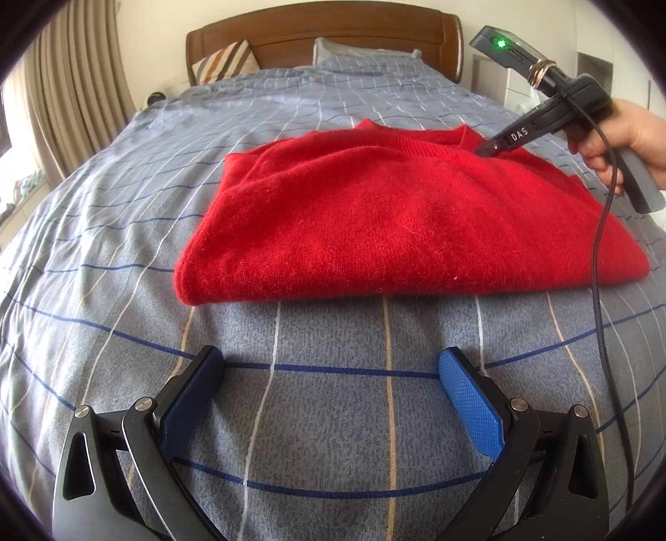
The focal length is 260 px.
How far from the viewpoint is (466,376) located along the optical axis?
2.87 inches

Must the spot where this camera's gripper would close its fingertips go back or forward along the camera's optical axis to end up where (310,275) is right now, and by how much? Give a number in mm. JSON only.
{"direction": "back", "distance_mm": 29}

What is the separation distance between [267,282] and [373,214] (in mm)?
62

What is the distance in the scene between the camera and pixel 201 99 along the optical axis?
2.406 ft

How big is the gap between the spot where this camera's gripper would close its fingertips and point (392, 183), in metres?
0.099

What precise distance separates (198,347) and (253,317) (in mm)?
29

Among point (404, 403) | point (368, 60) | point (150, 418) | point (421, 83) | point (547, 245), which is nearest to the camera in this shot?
point (150, 418)

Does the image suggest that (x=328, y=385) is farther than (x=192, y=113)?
No

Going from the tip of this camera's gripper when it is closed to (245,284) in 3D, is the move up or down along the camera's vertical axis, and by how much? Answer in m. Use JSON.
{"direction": "up", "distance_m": 0.032}

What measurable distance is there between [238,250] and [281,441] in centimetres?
8.2

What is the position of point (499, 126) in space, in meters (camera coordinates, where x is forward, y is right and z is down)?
(0.361, 0.336, -0.297)

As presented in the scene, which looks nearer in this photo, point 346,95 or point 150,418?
point 150,418

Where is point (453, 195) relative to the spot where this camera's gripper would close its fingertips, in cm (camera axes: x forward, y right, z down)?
(0.0, 7.2, -8.2)

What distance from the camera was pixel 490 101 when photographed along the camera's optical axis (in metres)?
0.586

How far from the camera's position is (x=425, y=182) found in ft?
0.476

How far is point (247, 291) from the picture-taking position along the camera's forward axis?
0.102 metres

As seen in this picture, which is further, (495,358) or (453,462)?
(495,358)

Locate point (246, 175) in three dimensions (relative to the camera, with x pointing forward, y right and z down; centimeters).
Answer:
(16.7, -6.0, -7.2)

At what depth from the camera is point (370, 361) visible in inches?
3.63

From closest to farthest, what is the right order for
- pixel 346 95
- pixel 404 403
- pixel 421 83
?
pixel 404 403, pixel 346 95, pixel 421 83

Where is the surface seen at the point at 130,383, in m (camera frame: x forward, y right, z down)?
(0.083, -0.091, 0.049)

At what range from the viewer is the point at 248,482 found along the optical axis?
62 mm

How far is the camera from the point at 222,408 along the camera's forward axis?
8.1 centimetres

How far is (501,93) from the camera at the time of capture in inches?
39.27

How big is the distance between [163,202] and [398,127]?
0.290 meters

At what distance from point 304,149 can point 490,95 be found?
5.819ft

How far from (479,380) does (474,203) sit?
9.8 centimetres
